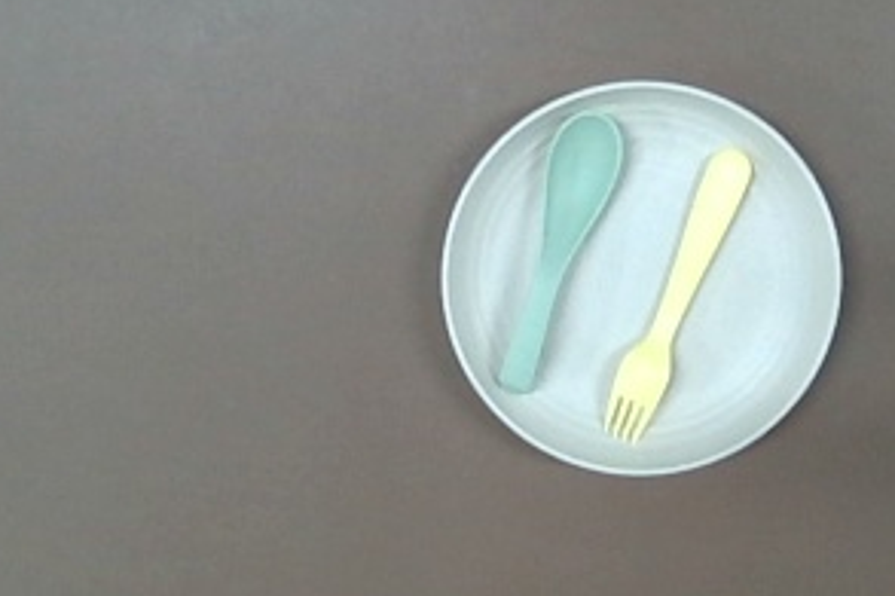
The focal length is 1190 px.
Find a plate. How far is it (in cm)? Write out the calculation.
Position in the image: (768, 285)
Edge pixels: (441, 278), (841, 278)
Apparent size = 841 - 441 = 400 px
Physical size ~ 20.2 cm
Depth = focal length * physical size / apparent size = 1190 * 20.2 / 400 = 60.1 cm
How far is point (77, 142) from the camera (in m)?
0.614
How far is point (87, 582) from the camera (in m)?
0.651
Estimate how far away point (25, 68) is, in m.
0.609
